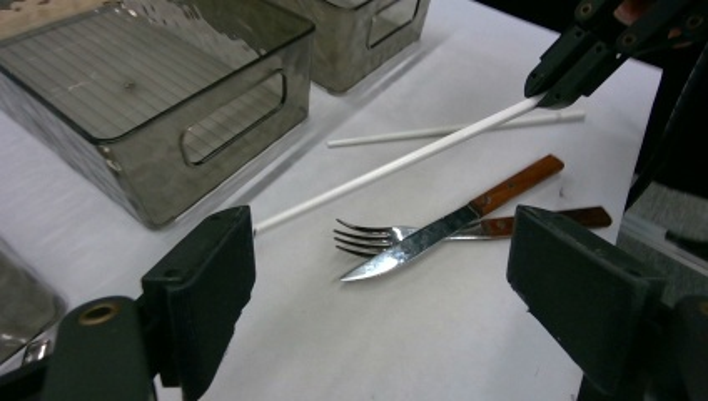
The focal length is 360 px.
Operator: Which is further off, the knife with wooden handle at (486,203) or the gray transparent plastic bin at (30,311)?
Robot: the knife with wooden handle
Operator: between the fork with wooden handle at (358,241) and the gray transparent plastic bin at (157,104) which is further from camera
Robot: the gray transparent plastic bin
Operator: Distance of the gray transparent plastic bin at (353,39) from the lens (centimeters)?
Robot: approximately 28.2 centimetres
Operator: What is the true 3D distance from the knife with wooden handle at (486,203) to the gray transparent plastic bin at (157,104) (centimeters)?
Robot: approximately 26.0 centimetres
